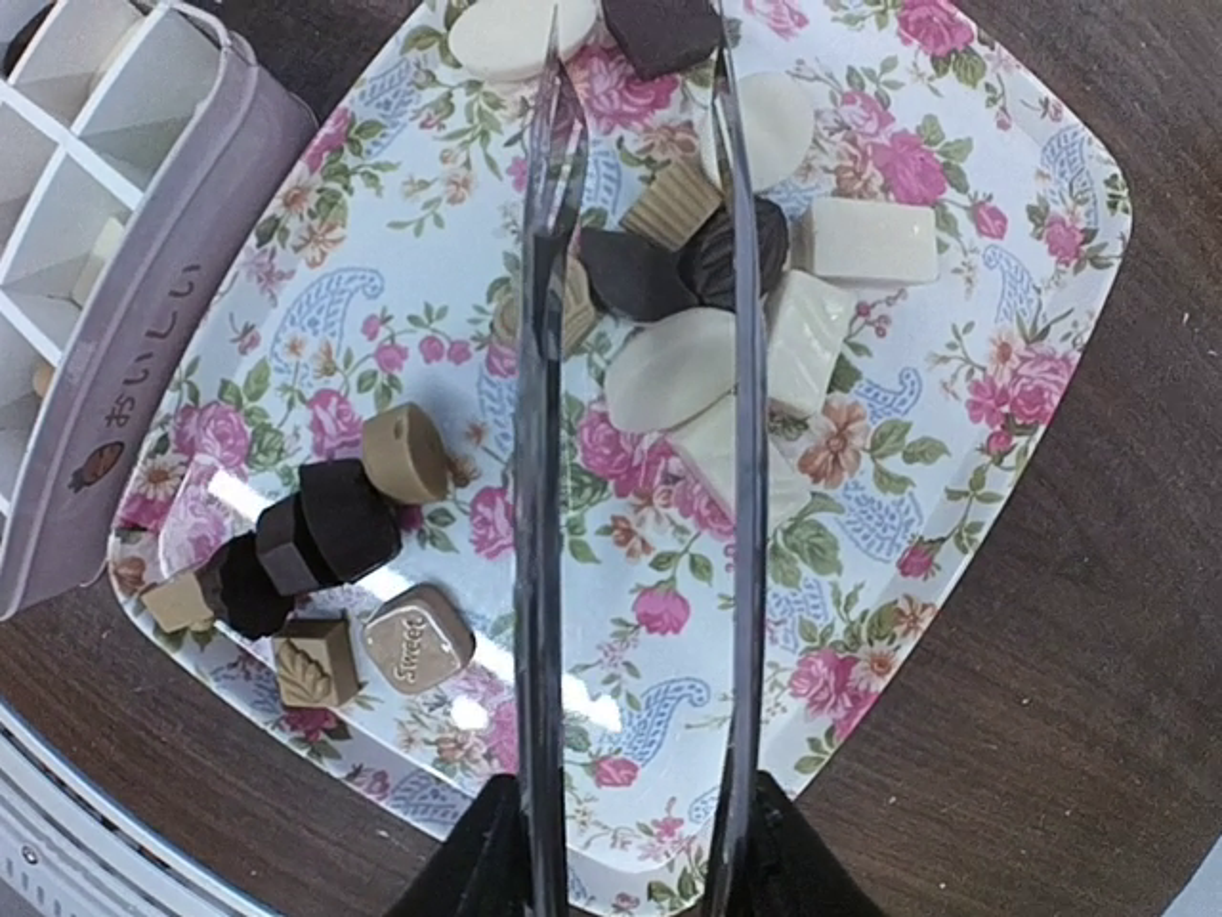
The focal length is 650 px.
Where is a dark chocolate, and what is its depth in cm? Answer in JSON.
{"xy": [634, 272], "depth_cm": 15.2}
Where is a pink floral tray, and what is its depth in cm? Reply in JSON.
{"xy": [358, 297], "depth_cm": 16.2}
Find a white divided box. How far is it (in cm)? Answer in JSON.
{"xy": [111, 77], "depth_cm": 11.0}
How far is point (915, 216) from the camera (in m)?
0.152
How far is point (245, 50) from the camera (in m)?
0.115
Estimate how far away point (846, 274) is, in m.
0.153
